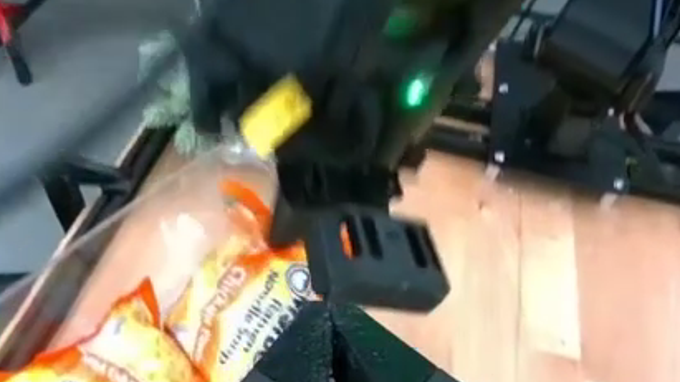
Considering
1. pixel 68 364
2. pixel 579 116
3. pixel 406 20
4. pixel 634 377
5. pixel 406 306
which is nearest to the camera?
pixel 406 20

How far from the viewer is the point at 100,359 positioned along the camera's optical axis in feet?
1.038

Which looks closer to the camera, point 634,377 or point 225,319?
point 225,319

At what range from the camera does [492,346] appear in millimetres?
418

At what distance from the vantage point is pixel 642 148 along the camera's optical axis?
0.539 m

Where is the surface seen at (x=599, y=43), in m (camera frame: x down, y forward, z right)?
(-0.110, 0.434, 0.192)

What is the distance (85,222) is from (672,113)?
60.2cm

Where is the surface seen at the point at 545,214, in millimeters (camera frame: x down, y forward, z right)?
(22, 515, 185)

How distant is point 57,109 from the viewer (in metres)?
1.731

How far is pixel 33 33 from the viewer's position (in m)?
1.980

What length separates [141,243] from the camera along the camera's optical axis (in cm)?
43.6

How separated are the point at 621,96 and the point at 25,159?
1637 mm

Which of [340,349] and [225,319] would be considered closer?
[340,349]

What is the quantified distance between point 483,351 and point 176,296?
9.48 inches

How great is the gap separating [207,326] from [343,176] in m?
0.173

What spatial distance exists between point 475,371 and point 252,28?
12.91 inches

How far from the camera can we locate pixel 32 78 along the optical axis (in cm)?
181.1

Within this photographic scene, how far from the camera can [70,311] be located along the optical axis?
0.384m

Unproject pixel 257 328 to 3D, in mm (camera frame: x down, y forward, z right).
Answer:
(90, 344, -55)

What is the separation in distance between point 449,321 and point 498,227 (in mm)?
114

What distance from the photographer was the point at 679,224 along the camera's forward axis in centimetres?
52.8

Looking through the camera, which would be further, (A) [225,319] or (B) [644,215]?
(B) [644,215]

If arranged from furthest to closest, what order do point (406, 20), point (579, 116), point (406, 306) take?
1. point (579, 116)
2. point (406, 306)
3. point (406, 20)
